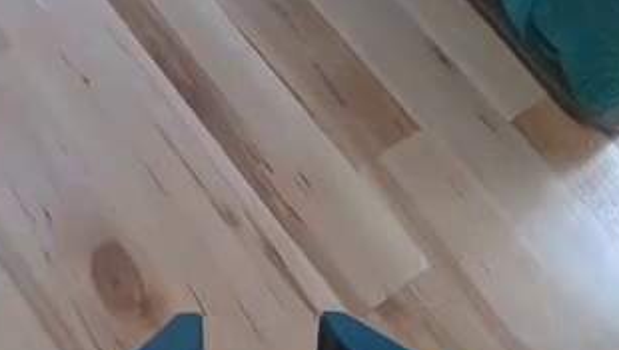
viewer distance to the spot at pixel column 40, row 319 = 7.9 in.
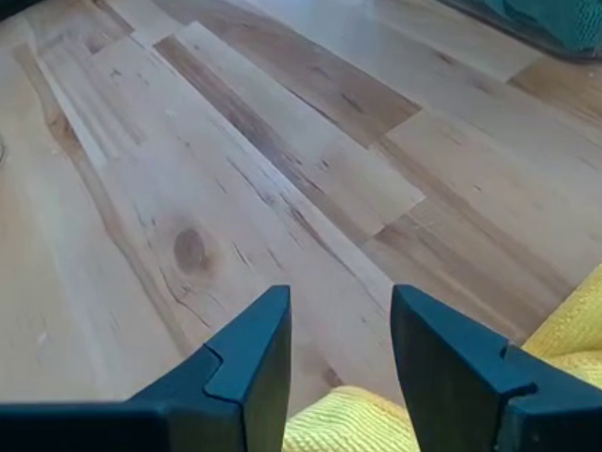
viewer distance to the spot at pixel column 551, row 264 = 7.7 in.
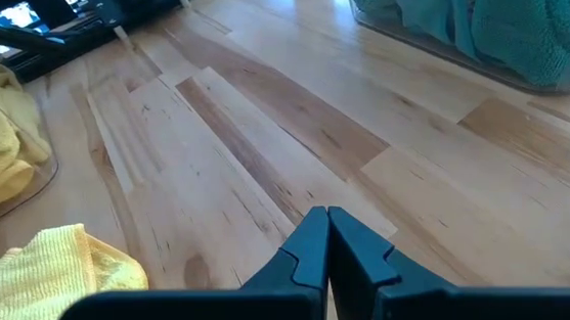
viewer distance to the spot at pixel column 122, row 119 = 13.8 in.
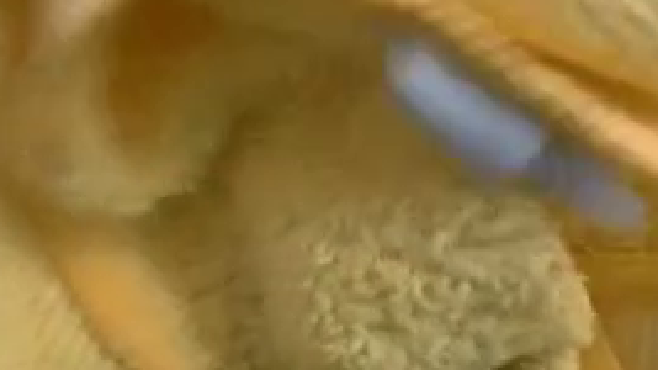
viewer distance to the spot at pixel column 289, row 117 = 3.6 in.
